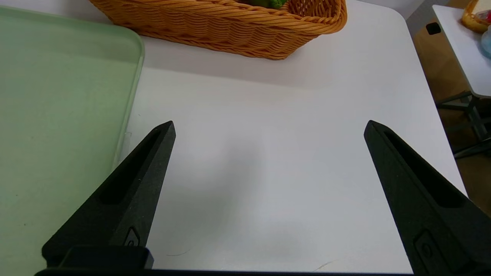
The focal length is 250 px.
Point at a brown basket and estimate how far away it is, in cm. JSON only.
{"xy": [229, 26], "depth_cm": 26.7}
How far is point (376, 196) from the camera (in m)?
0.278
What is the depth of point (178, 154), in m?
0.254
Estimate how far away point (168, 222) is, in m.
0.223
